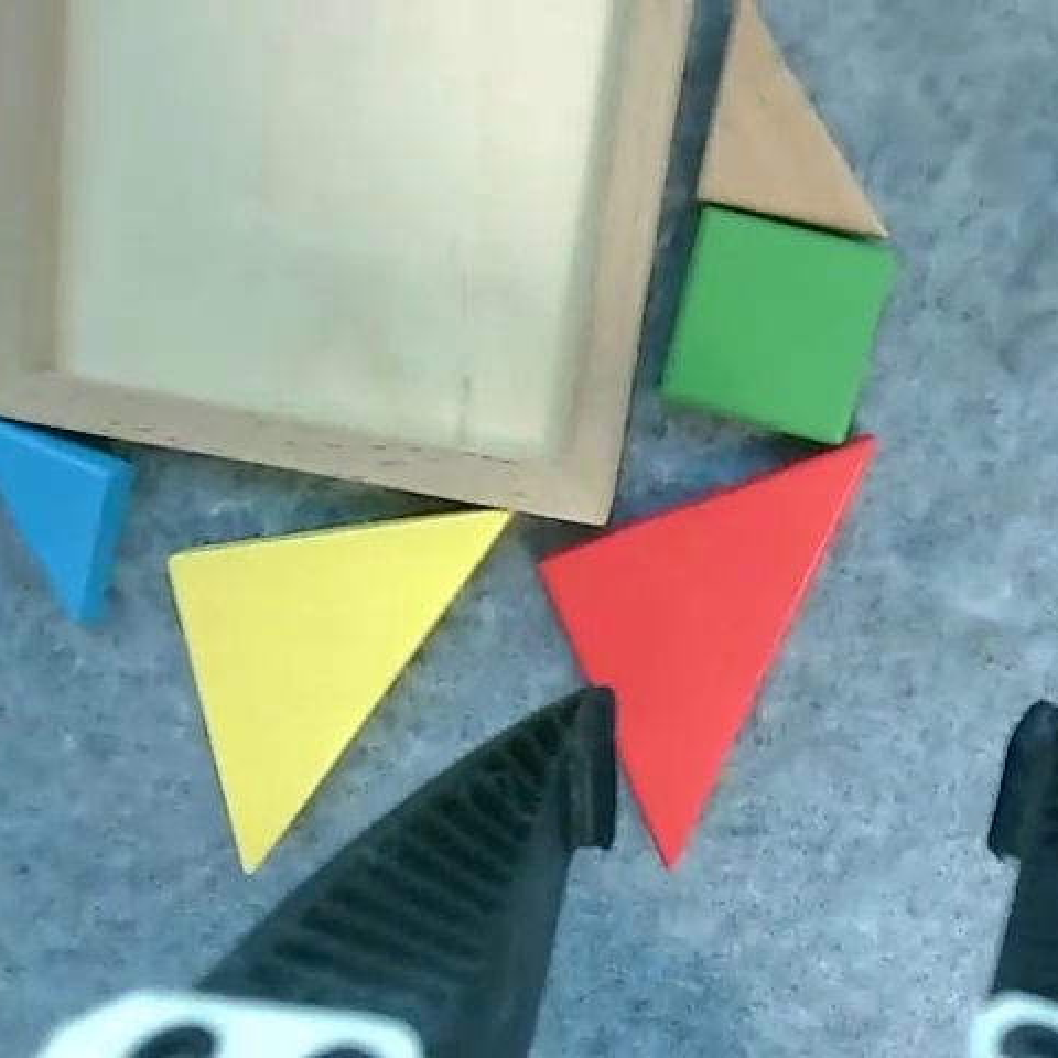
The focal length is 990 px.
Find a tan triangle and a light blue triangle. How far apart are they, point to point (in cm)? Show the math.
Tan triangle: at (770, 146), depth ≈ 17.3 cm
Light blue triangle: at (58, 497), depth ≈ 18.9 cm
Gap in the image plane ≈ 14.6 cm
Depth gap = 18.9 − 17.3 = 1.6 cm
Straight-line distance = √(gap in the image plane² + depth gap²) = √(14.6² + 1.6²) = 14.7 cm
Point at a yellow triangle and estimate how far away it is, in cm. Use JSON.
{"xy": [307, 631], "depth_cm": 19.3}
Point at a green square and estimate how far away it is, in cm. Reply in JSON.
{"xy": [779, 320], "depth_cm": 17.9}
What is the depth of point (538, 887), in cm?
9.9
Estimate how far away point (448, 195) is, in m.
0.183
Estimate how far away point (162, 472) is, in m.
0.198
